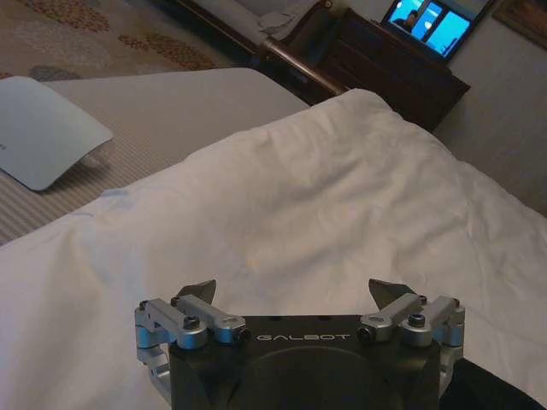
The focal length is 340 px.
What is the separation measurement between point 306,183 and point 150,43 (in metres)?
2.353

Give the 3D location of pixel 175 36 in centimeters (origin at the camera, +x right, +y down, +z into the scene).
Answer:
(-81.7, -139.9, 272.3)

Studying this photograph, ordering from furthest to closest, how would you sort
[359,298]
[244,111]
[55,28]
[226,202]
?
[55,28], [244,111], [359,298], [226,202]

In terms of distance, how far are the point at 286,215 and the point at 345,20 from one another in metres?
2.791

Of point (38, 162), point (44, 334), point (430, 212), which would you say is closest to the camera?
point (44, 334)

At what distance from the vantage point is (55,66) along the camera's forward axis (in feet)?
5.150

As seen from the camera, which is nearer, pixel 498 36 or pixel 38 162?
pixel 38 162

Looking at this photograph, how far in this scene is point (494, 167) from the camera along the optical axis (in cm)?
312.9

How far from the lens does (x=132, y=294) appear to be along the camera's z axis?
0.224m

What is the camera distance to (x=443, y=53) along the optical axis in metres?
2.916

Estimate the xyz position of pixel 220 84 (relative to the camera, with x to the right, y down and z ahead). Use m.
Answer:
(-0.197, -0.433, 1.180)

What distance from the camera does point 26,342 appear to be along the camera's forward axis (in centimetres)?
17.5

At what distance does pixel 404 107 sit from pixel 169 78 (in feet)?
7.450

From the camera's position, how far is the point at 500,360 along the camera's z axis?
419 mm

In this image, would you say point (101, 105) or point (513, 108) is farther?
point (513, 108)

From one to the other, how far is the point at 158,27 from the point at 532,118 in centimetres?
321.2

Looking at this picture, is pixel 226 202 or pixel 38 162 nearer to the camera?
pixel 226 202

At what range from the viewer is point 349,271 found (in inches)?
16.27

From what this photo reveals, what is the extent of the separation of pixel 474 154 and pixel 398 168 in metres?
2.811

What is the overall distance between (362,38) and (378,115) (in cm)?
180.8

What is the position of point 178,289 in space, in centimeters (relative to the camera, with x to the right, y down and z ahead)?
(-7.2, 6.0, 24.8)

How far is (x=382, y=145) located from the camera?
937mm

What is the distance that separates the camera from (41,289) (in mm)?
195
